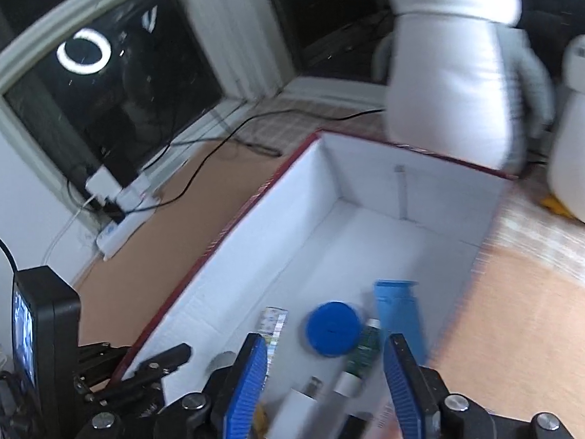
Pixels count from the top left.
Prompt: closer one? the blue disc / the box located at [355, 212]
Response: The blue disc.

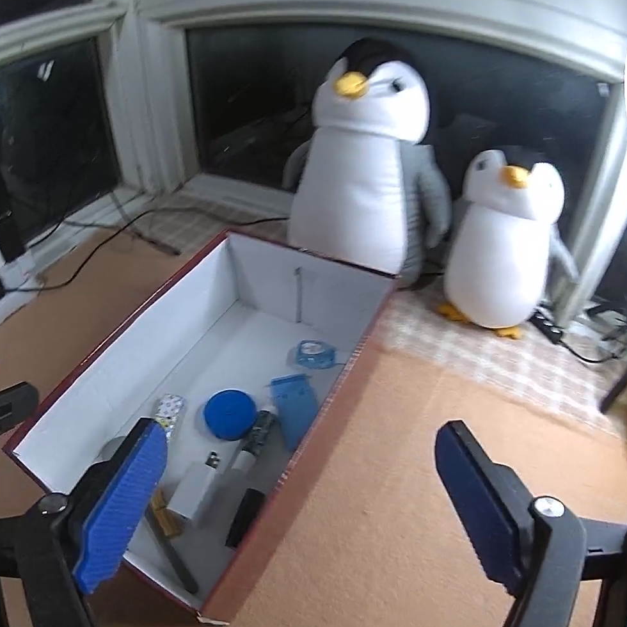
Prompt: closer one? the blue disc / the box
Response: The blue disc.

